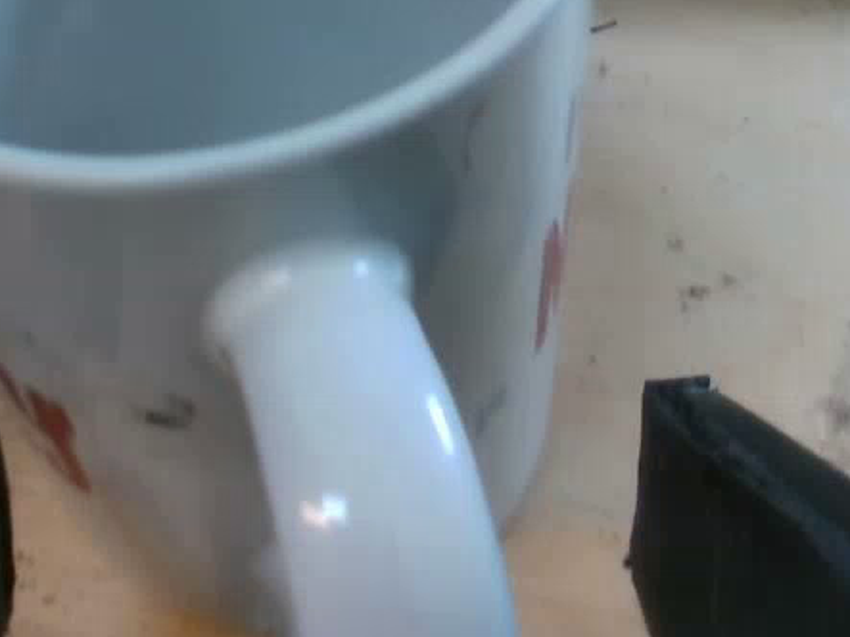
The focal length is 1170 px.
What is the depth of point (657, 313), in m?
0.197
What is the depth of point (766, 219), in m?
0.207
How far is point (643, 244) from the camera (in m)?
0.206
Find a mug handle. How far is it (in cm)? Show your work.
Location: (354, 421)
Edges: (266, 499), (466, 444)
Size in the image = sqrt((466 - 266)^2 + (499 - 444)^2) = 207 px
True size: about 1.7 cm
Depth = focal length * true size / size in the image = 1170 * 1.7 / 207 = 9.6 cm
